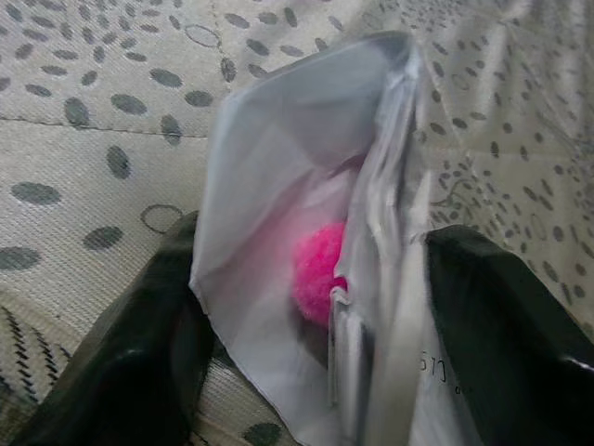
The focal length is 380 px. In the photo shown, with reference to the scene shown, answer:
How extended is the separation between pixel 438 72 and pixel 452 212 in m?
0.076

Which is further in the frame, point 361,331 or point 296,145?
point 296,145

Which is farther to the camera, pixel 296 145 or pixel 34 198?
pixel 296 145

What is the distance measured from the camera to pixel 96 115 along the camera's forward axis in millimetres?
94

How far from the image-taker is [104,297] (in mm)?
76

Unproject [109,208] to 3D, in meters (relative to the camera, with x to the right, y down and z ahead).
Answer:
(-0.042, -0.003, 0.085)

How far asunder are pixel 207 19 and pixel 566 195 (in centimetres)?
18.0

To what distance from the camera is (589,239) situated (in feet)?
0.577

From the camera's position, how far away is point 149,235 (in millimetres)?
85

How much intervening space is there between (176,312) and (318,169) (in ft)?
0.197

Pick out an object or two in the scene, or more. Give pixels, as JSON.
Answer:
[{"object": "clear plastic bag", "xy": [307, 232]}]

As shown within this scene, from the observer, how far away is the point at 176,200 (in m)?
0.091

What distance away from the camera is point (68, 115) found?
0.297 ft

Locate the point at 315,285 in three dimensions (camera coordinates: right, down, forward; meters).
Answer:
(0.005, 0.015, 0.088)

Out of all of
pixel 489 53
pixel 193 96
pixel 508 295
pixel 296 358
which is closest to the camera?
pixel 508 295

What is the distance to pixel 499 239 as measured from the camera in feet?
0.474

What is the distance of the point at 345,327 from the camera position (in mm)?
84

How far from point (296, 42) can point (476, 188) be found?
0.294 feet
